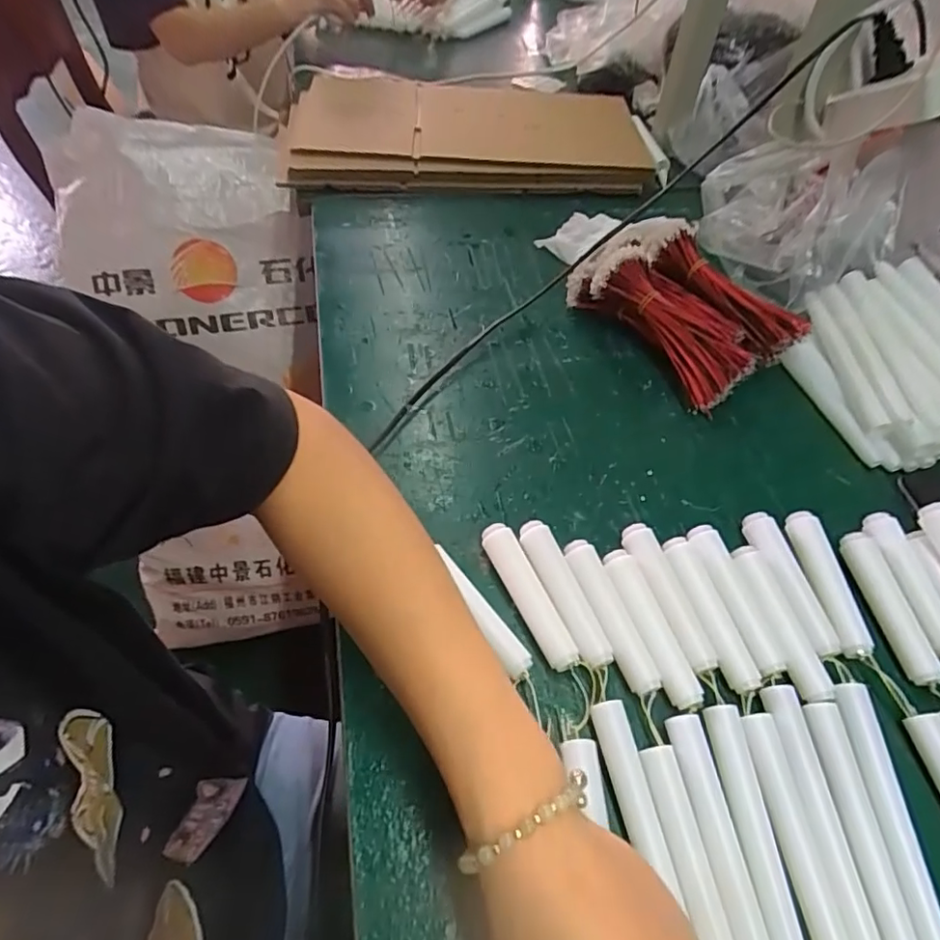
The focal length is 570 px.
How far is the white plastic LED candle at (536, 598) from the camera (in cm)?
32.5
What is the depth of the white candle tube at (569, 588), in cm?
32.6
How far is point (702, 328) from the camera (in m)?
0.42
